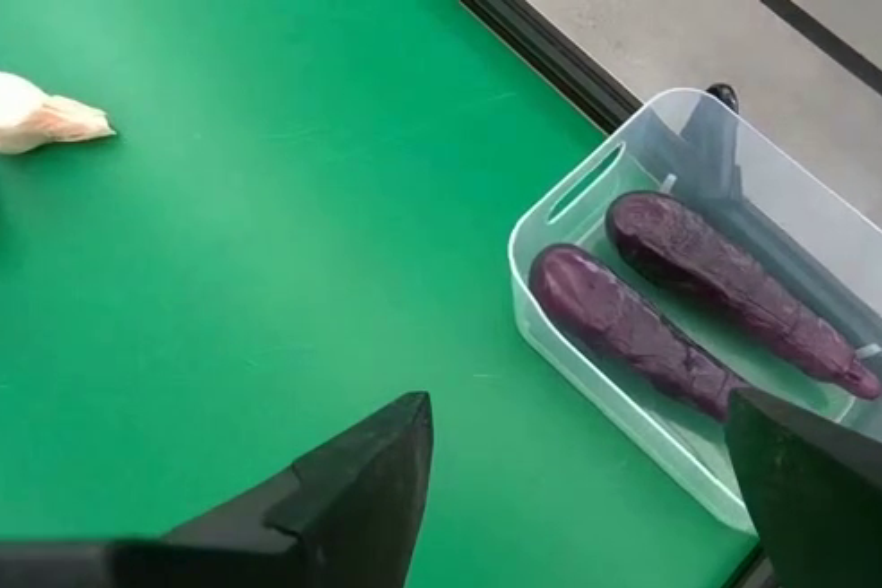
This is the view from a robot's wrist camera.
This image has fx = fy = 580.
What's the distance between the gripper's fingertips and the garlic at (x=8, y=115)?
35.8 cm

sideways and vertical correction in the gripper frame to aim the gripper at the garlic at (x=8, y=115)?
left: 27.6 cm, then up: 5.2 cm

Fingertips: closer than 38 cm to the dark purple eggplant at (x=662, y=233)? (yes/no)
yes

